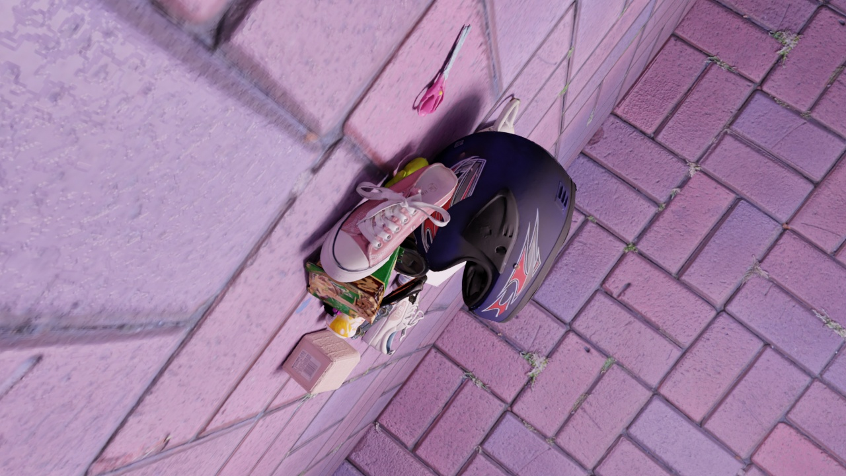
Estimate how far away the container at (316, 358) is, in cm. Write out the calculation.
Edges: (346, 339), (304, 389)
Real span parallel to the image plane ≈ 11.9 cm
Span in the image = sqrt((346 - 304)^2 + (389 - 339)^2) = 65 px
Focal length ≈ 610 px
Depth = focal length * real span / span in the image = 610 * 11.9 / 65 = 111.7 cm
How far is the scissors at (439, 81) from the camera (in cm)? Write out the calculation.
Edges: (471, 27), (416, 112)
Real span parallel to the image plane ≈ 13.5 cm
Span in the image = sqrt((471 - 416)^2 + (112 - 27)^2) = 101 px
Depth = focal length * real span / span in the image = 610 * 13.5 / 101 = 81.5 cm
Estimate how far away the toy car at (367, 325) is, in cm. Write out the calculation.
Edges: (352, 338), (392, 304)
Real span parallel to the image plane ≈ 11.7 cm
Span in the image = sqrt((392 - 352)^2 + (338 - 304)^2) = 52 px
Depth = focal length * real span / span in the image = 610 * 11.7 / 52 = 137.2 cm
